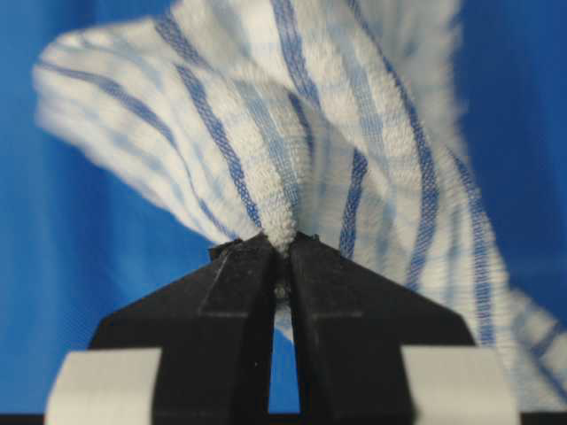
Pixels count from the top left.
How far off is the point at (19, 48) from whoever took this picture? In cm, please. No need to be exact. 26cm
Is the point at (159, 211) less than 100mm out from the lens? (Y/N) N
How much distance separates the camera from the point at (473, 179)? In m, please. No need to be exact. 0.25m
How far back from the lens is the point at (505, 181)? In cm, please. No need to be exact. 25cm
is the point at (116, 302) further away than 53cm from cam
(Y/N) N
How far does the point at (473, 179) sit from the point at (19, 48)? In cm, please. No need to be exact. 21cm
